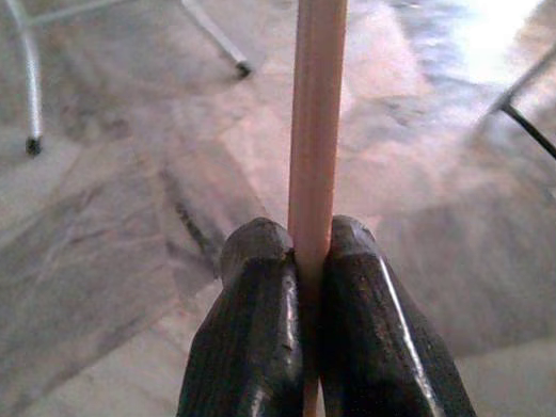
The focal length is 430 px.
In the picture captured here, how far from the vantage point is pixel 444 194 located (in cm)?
95.4

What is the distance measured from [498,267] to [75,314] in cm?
82.6

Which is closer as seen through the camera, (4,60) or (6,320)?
(6,320)

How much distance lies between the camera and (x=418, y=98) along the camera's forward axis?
3.509ft

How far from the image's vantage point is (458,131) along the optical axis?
1.039m

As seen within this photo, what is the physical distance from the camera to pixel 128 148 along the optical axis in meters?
0.903

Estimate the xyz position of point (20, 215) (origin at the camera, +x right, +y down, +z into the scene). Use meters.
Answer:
(-0.497, 0.014, 0.821)

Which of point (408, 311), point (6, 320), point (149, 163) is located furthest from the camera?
point (149, 163)

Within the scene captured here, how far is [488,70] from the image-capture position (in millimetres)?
1148

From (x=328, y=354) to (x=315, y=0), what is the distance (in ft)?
0.199

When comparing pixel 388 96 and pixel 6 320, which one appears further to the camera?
pixel 388 96

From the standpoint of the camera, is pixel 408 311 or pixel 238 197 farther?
pixel 238 197

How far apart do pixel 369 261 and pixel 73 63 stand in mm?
1080

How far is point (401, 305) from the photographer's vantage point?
6.5cm

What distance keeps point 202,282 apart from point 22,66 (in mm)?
646

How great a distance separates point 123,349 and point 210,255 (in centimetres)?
22.5

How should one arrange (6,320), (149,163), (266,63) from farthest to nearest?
(266,63) → (149,163) → (6,320)

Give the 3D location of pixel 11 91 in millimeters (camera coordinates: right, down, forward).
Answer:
(-582, -256, 925)

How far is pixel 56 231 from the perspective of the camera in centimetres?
81.5

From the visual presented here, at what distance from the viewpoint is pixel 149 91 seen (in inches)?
38.20

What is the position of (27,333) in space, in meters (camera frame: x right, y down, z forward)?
(-0.431, 0.215, 0.731)

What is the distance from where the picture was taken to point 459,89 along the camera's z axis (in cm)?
110.3

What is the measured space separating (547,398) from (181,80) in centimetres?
98.4
